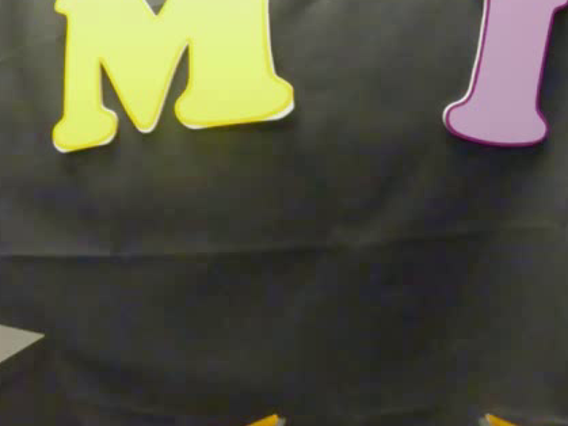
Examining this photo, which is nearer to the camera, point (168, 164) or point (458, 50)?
point (458, 50)

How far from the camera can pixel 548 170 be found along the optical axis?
0.460 metres

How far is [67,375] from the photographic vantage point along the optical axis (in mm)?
657

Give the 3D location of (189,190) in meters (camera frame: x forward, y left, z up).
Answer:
(0.546, 0.122, 0.034)

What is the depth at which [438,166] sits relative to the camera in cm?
48.8

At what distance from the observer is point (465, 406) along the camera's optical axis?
530 mm

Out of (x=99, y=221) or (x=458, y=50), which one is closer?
(x=458, y=50)

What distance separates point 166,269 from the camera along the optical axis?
57.5 cm

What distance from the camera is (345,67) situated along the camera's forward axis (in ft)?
1.583

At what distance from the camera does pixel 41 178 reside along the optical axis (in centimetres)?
59.3

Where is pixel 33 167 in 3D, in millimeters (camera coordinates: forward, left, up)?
(594, 399, 91)

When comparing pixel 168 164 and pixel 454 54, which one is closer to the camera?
pixel 454 54

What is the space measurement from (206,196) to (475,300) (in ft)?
1.224

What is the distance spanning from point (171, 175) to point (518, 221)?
0.439m

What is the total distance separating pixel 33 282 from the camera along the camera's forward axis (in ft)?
2.083

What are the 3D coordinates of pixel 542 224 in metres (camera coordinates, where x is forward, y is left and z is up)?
(0.471, -0.315, -0.011)

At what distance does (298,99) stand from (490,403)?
54.3 centimetres

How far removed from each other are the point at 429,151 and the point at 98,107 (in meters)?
0.438

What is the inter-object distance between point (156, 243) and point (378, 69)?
373mm

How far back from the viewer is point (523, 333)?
493 mm

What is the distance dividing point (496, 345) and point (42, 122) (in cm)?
75.6
